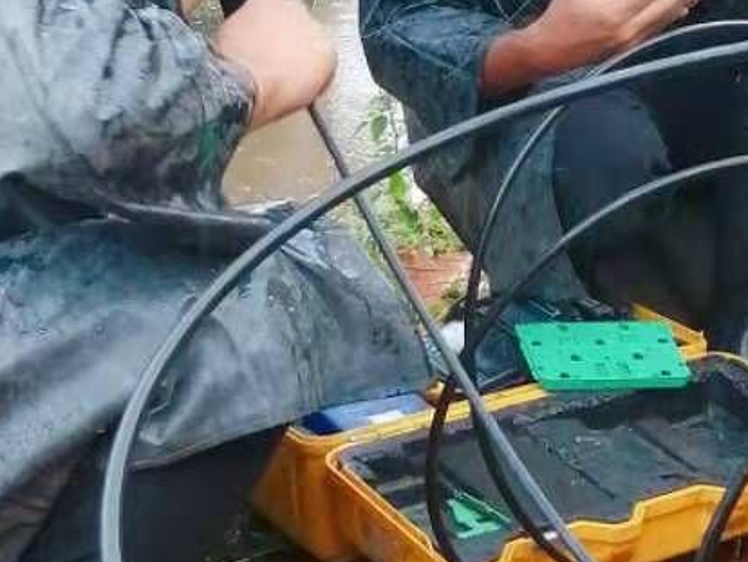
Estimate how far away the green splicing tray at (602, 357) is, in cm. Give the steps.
Endpoints: (521, 358), (685, 356)
Actual span ≈ 24.7 cm
Span in the image = √((685 − 521)² + (358 − 356)²) = 164 px
Focal length ≈ 1980 px
Depth = focal length × actual span / span in the image = 1980 × 24.7 / 164 = 298.2 cm
